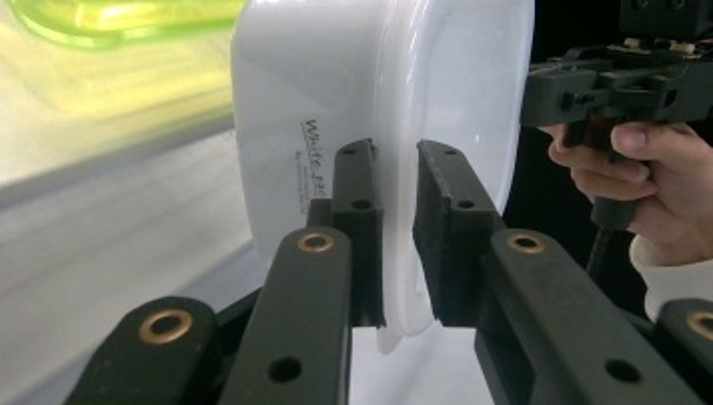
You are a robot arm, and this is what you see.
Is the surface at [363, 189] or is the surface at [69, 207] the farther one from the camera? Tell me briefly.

I think the surface at [69, 207].

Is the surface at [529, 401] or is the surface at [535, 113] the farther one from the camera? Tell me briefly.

I think the surface at [535, 113].

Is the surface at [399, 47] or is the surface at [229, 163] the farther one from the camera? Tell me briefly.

I think the surface at [229, 163].

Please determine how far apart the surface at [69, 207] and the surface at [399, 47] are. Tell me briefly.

The distance is about 35.4 cm.

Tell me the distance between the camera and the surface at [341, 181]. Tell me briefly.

9.2 cm.

